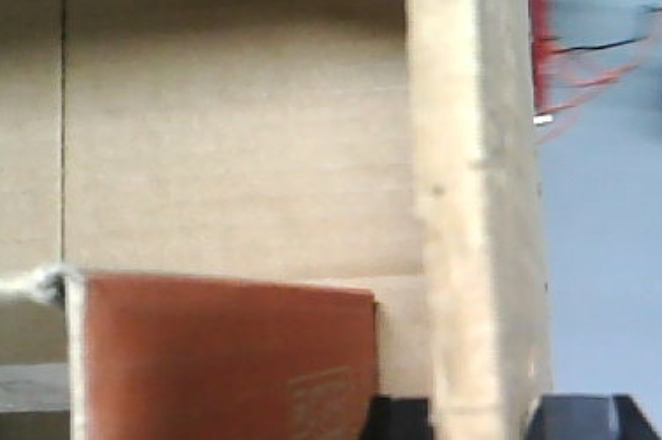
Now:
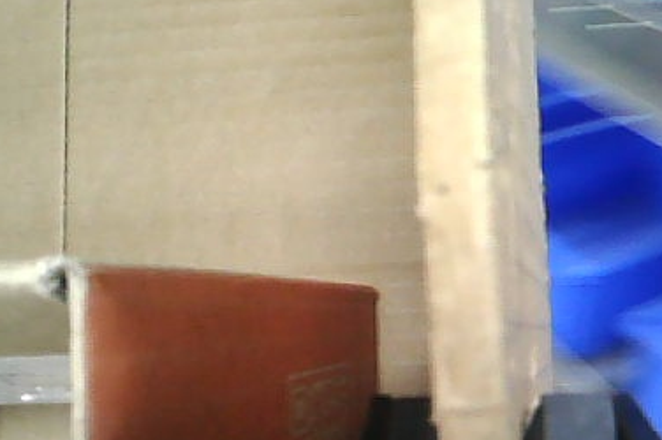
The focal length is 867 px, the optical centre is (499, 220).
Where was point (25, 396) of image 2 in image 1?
[24, 404]
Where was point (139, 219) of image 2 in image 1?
[135, 224]
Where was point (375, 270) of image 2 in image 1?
[374, 273]
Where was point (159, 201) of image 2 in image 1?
[154, 206]
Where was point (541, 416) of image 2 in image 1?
on the gripper
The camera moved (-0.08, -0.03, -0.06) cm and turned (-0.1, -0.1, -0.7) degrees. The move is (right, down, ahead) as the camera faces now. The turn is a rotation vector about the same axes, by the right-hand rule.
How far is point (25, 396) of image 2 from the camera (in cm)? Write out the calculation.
Match in image 1: (24, 404)
Lens distortion: small
Without the rotation = (24, 404) rotated by (0.1, 0.1, 0.7) degrees = (24, 396)
Disparity in x = 24 - 25 = -1 px, too small to triangulate
Depth ~ 25.7 cm
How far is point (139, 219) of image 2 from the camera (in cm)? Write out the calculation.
Match in image 1: (135, 224)
Lens distortion: small
Without the rotation = (135, 224) rotated by (0.1, 0.1, 0.7) degrees = (137, 218)
Disparity in x = 137 - 139 = -2 px, too small to triangulate
Depth ~ 29.1 cm
